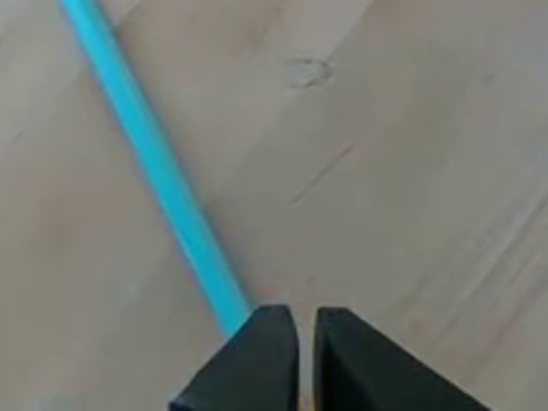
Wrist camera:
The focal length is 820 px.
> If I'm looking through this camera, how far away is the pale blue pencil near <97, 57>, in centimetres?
18.3 cm
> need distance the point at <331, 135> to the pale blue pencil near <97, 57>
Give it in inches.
2.2 in
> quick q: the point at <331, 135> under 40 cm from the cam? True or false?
true
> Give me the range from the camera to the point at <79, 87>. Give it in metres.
0.185 m
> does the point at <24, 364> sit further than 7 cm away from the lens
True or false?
true
